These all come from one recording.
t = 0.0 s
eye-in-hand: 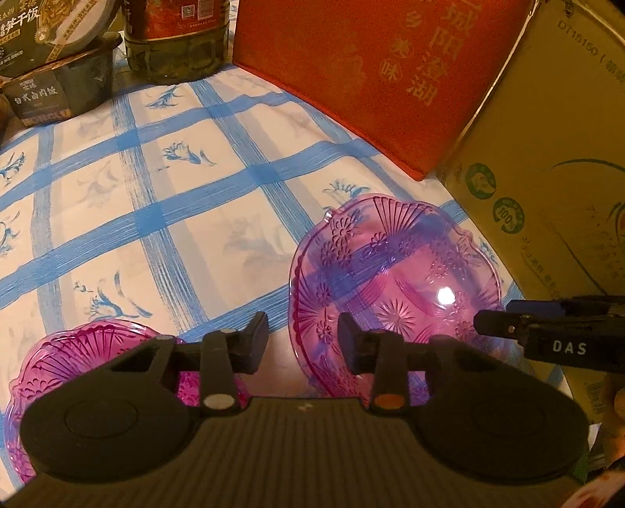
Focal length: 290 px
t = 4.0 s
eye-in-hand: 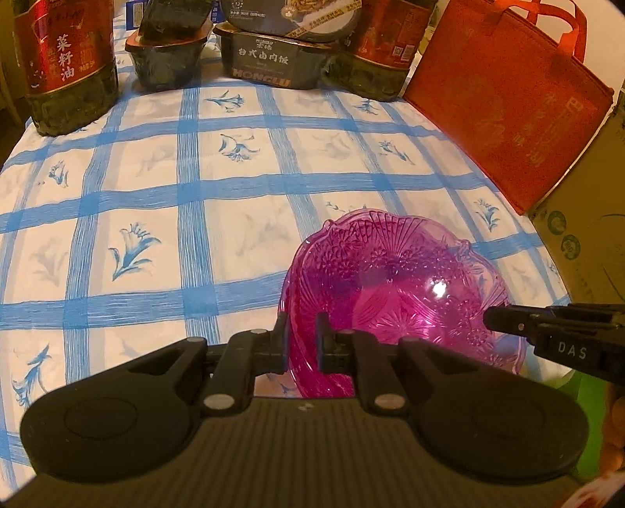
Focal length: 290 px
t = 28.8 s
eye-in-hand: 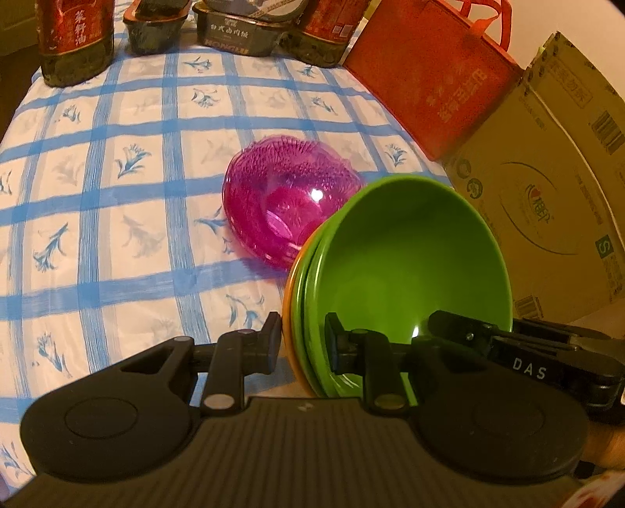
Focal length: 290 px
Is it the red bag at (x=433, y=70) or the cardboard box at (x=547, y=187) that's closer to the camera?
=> Between the cardboard box at (x=547, y=187) and the red bag at (x=433, y=70), the nearer to the camera turns out to be the cardboard box.
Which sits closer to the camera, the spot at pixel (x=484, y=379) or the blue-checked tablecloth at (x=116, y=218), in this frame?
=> Of the spot at pixel (x=484, y=379) and the blue-checked tablecloth at (x=116, y=218), the one in front from the camera's view is the spot at pixel (x=484, y=379).
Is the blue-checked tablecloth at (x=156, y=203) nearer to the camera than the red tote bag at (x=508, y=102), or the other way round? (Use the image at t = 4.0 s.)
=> Between the red tote bag at (x=508, y=102) and the blue-checked tablecloth at (x=156, y=203), the one more in the foreground is the blue-checked tablecloth.
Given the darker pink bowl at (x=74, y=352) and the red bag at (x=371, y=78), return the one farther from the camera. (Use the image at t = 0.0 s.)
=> For the darker pink bowl at (x=74, y=352) versus the red bag at (x=371, y=78), the deeper object is the red bag.
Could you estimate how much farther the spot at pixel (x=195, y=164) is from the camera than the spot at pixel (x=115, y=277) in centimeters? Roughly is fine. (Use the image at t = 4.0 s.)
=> Relative to the camera, the spot at pixel (x=195, y=164) is deeper than the spot at pixel (x=115, y=277) by 9 cm.
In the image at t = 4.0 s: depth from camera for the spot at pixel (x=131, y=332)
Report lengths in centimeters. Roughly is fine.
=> The picture puts the spot at pixel (x=131, y=332) at a depth of 19 cm.
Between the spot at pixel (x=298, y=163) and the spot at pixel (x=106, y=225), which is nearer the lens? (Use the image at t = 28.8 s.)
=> Weighing the spot at pixel (x=106, y=225) against the spot at pixel (x=298, y=163) for camera distance, the nearer is the spot at pixel (x=106, y=225).
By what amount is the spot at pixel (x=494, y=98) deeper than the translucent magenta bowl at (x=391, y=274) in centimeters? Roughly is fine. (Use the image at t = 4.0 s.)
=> Along the viewing axis, the spot at pixel (x=494, y=98) lies beyond the translucent magenta bowl at (x=391, y=274) by 12 cm.
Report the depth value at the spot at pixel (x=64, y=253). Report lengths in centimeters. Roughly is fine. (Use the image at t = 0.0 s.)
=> Judging by eye, the spot at pixel (x=64, y=253) is 19 cm from the camera.
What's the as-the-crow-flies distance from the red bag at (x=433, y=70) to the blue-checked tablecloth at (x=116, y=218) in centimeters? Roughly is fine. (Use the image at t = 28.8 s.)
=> The Euclidean distance from the red bag at (x=433, y=70) to the blue-checked tablecloth at (x=116, y=218) measures 59 cm.
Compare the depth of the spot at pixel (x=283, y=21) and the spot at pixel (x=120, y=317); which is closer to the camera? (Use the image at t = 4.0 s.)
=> Looking at the spot at pixel (x=283, y=21) and the spot at pixel (x=120, y=317), the camera sits closer to the spot at pixel (x=120, y=317).
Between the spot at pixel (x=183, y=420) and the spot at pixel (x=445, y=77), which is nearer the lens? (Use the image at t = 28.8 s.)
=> Comparing how far the spot at pixel (x=445, y=77) and the spot at pixel (x=183, y=420) are from the camera, the nearer is the spot at pixel (x=183, y=420).
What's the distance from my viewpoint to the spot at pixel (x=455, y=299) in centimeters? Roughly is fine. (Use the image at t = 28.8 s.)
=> The z-distance from the camera to the spot at pixel (x=455, y=299) is 19 cm.
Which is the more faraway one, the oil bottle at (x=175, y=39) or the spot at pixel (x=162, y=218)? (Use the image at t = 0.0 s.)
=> Of the two, the oil bottle at (x=175, y=39) and the spot at pixel (x=162, y=218), the farther is the oil bottle at (x=175, y=39).
